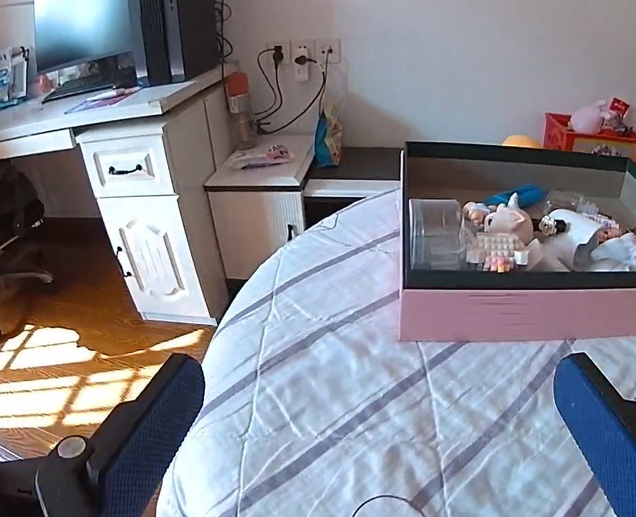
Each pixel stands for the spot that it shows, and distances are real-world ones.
distance between the point at (518, 435) and the point at (542, 516): 0.05 m.
the point at (457, 95) distance from lens: 1.32 m.
the point at (518, 435) range from camera: 0.21 m.
the point at (222, 509) z-depth: 0.19 m.
the point at (283, 208) depth from viewpoint: 1.22 m.
viewer distance to the point at (542, 516): 0.16 m.
